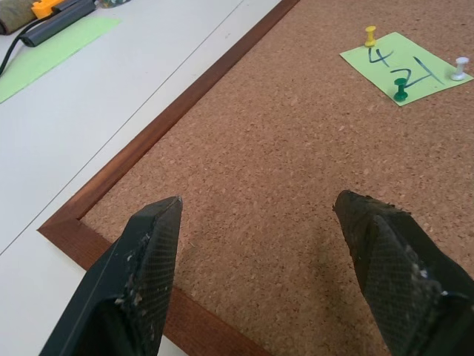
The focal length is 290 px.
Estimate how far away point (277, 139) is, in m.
0.182
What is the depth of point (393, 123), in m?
0.171
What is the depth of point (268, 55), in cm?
24.8
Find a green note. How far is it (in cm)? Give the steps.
Location: (404, 65)
Edge pixels: (347, 50), (449, 87)
Size in pixels = √((449 − 347)² + (87 − 50)²) = 109 px
Real size ≈ 7.8 cm
Depth = focal length × real size ÷ size in pixels = 290 × 7.8 ÷ 109 = 20.8 cm
